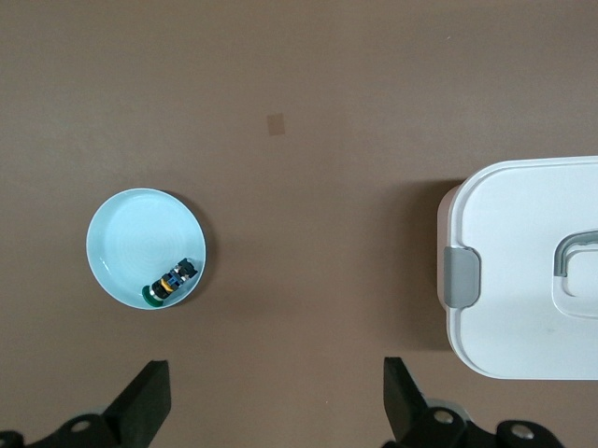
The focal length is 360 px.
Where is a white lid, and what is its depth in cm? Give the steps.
Pixel: (524, 215)
Opposite edges: (518, 161), (518, 377)
Apparent span = 377 − 161 = 216 px
True span ≈ 23.1 cm
Depth = focal length × true span / apparent span = 360 × 23.1 / 216 = 38.5 cm
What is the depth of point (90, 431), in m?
0.100
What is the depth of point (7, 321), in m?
0.594
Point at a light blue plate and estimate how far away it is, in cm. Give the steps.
Pixel: (142, 232)
Opposite edges: (146, 189), (146, 308)
Apparent span = 308 − 189 = 119 px
True span ≈ 18.2 cm
Depth = focal length × true span / apparent span = 360 × 18.2 / 119 = 55.1 cm
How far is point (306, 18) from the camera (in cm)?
50.3
